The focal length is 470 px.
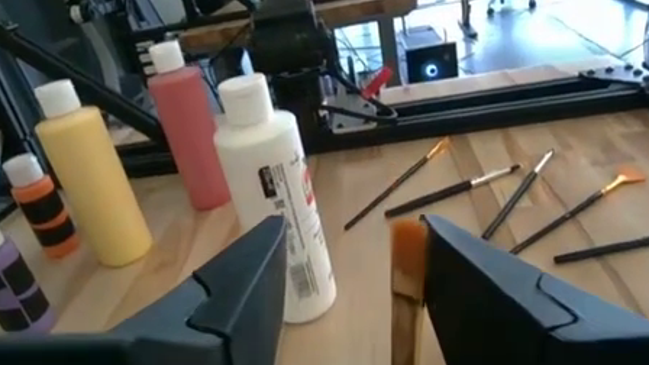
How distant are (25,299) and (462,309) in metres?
0.356

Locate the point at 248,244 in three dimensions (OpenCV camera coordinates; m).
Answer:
(-0.014, 0.011, 0.088)

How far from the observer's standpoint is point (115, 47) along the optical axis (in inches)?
66.82

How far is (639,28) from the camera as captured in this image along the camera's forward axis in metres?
3.092

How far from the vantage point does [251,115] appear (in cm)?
25.5

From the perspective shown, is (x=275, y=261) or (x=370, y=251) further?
(x=370, y=251)

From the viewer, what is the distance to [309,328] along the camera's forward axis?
0.311 m

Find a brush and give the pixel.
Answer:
[407,315]

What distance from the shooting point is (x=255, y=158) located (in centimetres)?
25.7

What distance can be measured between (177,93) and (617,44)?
10.716 ft

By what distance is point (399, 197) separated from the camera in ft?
1.403

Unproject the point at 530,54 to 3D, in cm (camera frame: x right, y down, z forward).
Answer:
(134.8, -83.9, 303.9)

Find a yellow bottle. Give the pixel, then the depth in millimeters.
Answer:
(93, 184), 376 millimeters

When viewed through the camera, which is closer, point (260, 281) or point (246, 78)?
point (260, 281)

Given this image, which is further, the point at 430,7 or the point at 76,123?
the point at 430,7

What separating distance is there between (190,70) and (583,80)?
1.394 feet

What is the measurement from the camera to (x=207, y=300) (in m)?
0.067

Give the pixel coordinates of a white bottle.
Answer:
(275,206)

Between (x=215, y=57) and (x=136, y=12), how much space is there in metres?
0.409

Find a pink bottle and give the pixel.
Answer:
(184, 119)

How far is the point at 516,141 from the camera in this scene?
1.555ft
